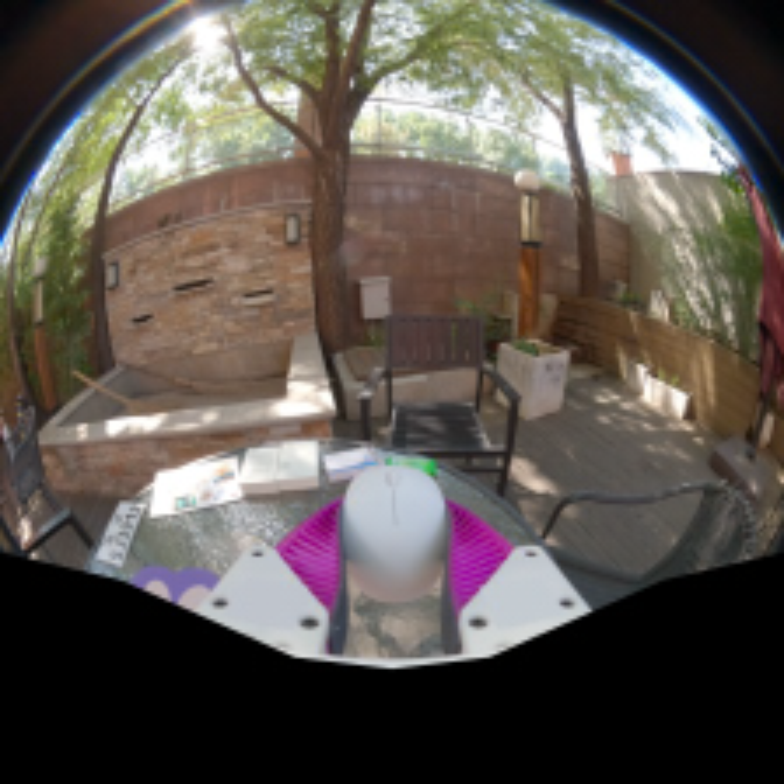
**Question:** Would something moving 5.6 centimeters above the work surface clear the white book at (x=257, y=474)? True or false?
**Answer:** true

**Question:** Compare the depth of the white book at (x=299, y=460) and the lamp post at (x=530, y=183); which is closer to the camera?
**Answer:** white book

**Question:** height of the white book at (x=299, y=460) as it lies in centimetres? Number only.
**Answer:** 2.9

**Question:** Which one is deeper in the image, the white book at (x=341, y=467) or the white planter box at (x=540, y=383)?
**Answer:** white planter box

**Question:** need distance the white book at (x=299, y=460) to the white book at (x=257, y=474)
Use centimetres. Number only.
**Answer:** 8.9

